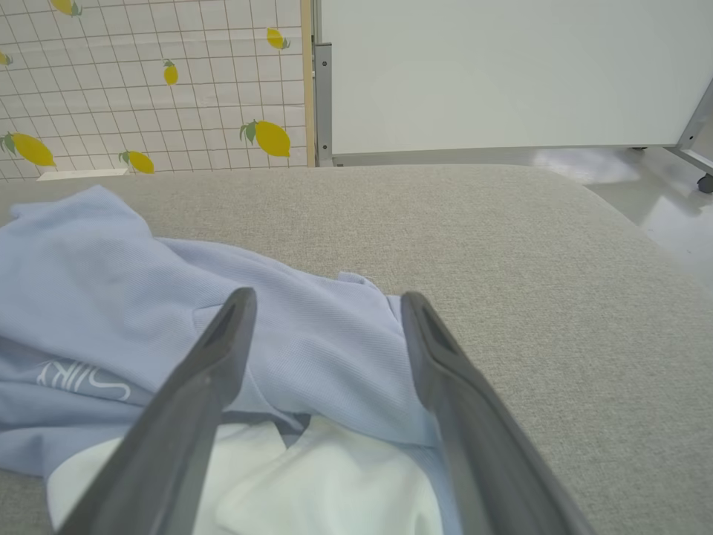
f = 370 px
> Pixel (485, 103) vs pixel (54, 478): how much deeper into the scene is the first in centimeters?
About 93.3 centimetres
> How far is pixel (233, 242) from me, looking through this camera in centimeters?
About 29.2 centimetres
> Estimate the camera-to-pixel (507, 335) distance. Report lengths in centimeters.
About 24.4 centimetres
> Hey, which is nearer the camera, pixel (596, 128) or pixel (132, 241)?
Pixel (132, 241)
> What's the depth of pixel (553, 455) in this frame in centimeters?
About 19.3 centimetres
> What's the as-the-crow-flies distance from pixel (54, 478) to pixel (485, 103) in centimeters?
About 119.2 centimetres
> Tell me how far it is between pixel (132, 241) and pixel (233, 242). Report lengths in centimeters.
About 8.8 centimetres
